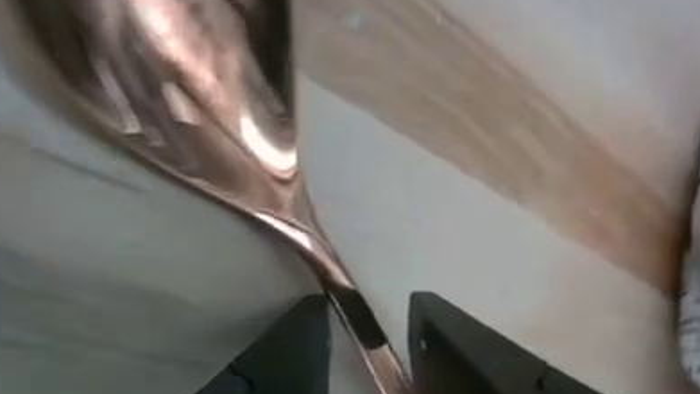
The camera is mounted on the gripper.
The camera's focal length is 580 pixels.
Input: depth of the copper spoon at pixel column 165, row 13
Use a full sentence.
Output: In this image, the depth of the copper spoon at pixel column 165, row 13 is roughly 0.077m.
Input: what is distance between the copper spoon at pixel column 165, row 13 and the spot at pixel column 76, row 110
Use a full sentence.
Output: The segment joining the copper spoon at pixel column 165, row 13 and the spot at pixel column 76, row 110 has a length of 0.018m.
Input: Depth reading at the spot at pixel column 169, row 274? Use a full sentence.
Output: From the viewpoint of this photo, the spot at pixel column 169, row 274 is 0.079m away.
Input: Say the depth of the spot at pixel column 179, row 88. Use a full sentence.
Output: The camera's distance to the spot at pixel column 179, row 88 comes out to 0.078m.
